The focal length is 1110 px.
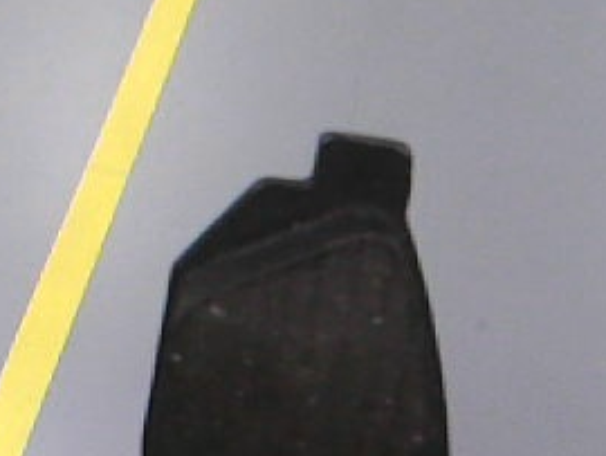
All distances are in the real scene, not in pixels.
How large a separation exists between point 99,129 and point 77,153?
1.85 inches

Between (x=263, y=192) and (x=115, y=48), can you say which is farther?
(x=115, y=48)

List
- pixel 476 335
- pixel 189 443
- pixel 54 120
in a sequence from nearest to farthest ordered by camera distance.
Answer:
pixel 189 443 → pixel 476 335 → pixel 54 120

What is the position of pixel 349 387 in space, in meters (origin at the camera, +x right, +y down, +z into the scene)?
(0.005, 0.018, 0.122)

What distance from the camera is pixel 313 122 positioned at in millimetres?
1341

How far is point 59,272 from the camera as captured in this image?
1.241 metres

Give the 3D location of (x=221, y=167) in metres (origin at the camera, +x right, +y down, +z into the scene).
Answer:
(-0.100, -0.075, 1.353)

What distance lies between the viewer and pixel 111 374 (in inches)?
46.21

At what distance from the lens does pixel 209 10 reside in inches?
59.88

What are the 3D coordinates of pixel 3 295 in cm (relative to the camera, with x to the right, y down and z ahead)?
(-32.9, 7.4, 121.6)

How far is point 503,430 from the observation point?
1169 millimetres

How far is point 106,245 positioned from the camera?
127.2 centimetres

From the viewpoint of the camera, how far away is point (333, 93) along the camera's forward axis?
4.719ft

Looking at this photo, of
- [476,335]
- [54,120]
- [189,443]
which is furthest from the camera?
[54,120]

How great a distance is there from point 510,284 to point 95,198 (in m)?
0.496

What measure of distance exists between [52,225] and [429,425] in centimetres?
119.6

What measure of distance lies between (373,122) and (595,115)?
0.309 metres

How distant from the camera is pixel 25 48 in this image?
144.1cm

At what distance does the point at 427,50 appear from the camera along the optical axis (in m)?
1.495

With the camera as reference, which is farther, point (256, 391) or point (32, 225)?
point (32, 225)

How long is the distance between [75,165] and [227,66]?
25.4 cm

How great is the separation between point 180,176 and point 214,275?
1.222 m
